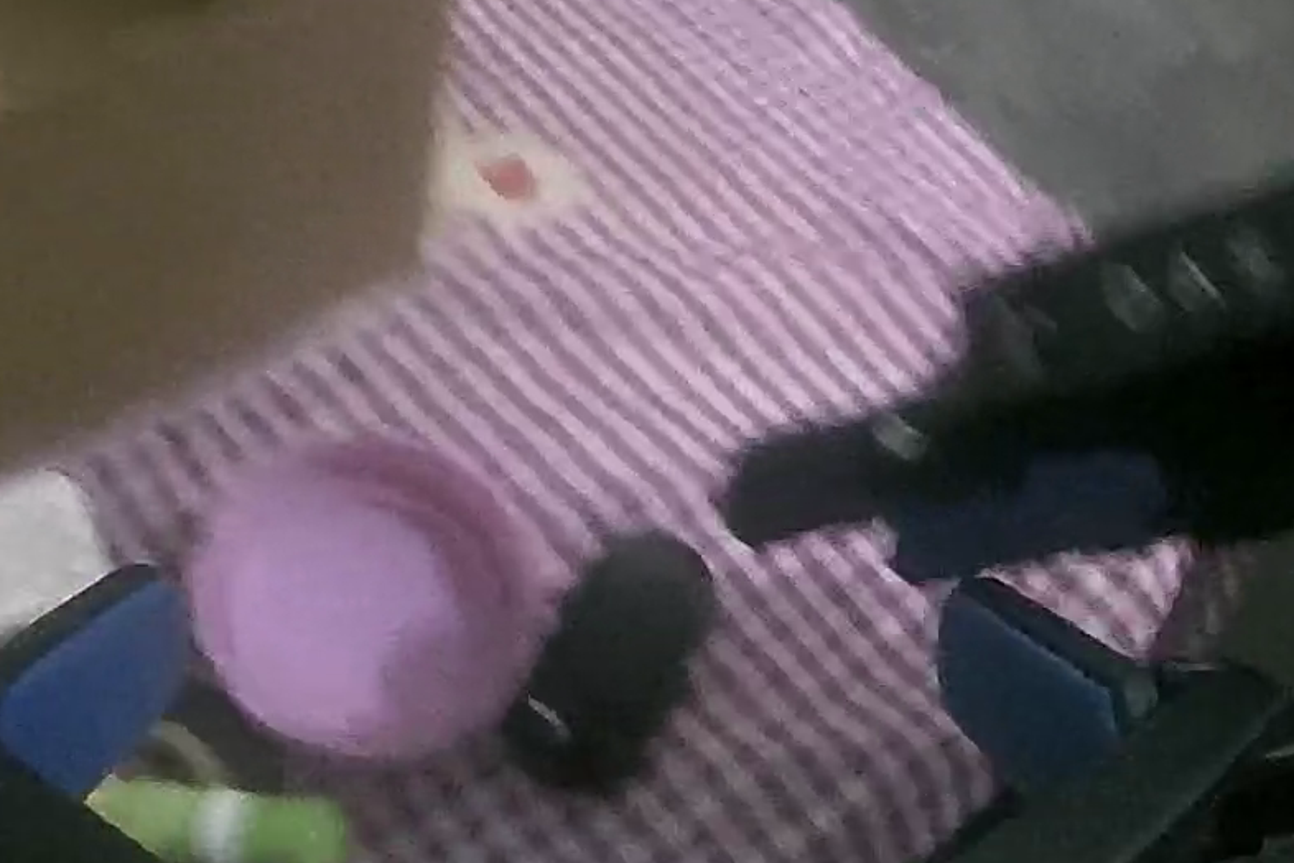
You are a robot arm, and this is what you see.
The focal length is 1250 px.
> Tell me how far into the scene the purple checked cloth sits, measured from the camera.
36.4 cm.
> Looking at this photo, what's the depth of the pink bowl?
25.3 cm.
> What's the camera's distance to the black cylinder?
24.0 cm.
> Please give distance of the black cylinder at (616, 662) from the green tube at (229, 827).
8.3 cm.
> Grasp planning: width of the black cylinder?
3.0 cm.
